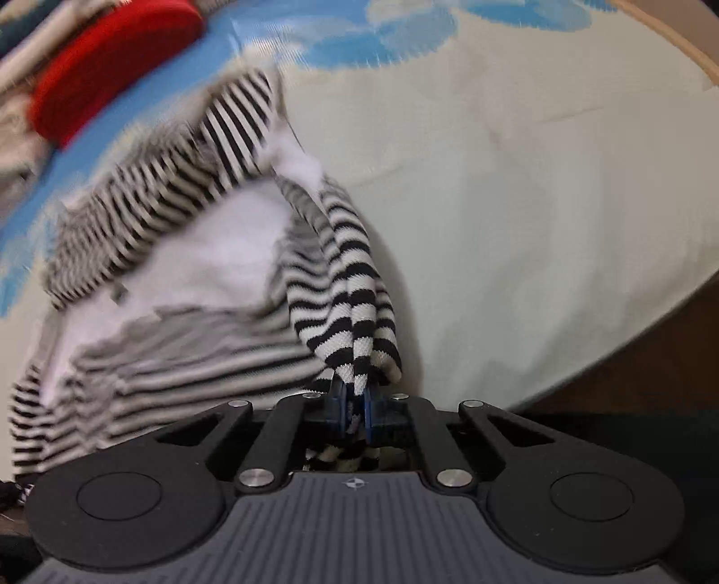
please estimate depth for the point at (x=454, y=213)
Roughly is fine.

24cm

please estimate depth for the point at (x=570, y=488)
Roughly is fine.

5cm

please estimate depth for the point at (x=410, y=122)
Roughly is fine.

30cm

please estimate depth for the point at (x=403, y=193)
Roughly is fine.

26cm

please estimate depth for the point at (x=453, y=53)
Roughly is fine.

34cm

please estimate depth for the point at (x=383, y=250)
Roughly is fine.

24cm

